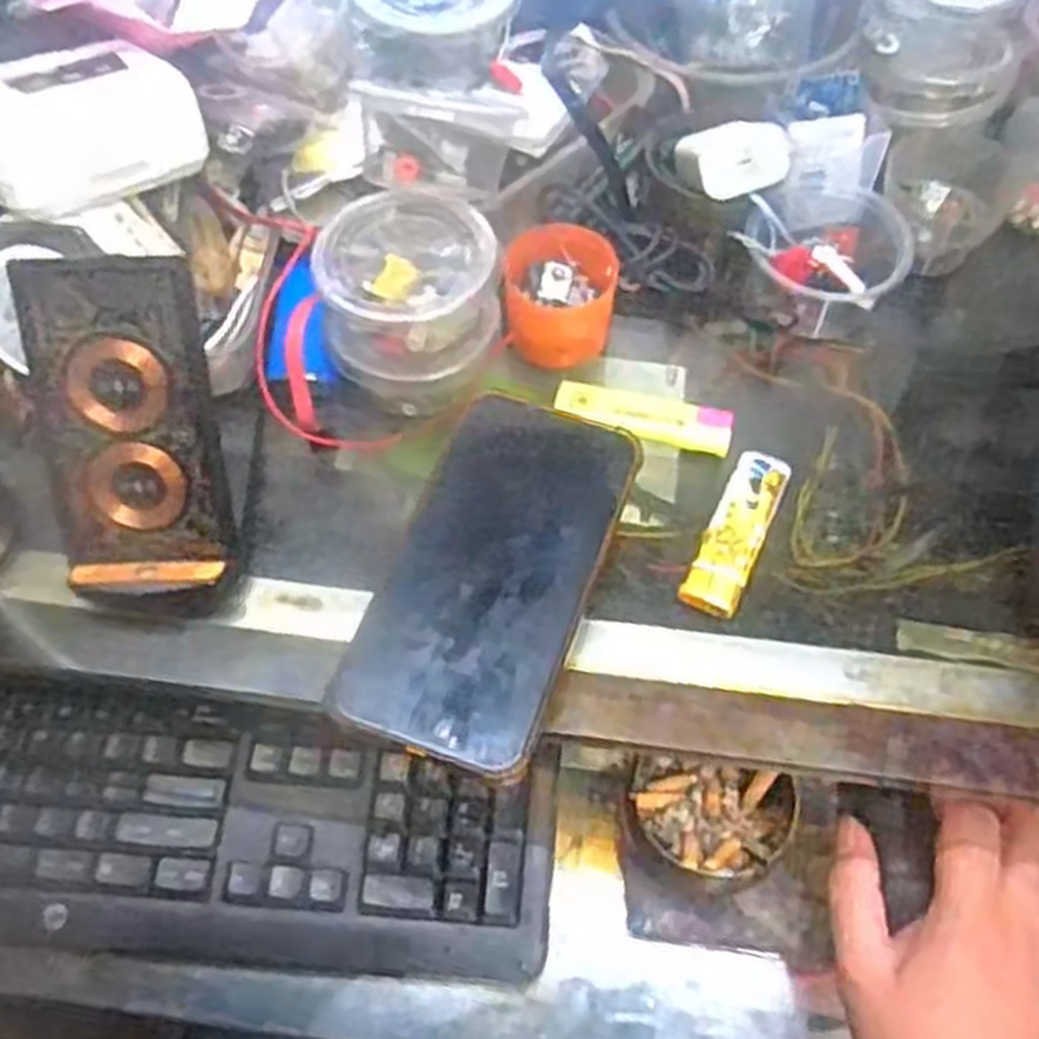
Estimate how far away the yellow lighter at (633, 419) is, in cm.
49.4
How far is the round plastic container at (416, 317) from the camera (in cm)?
48.8
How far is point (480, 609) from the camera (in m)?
0.417
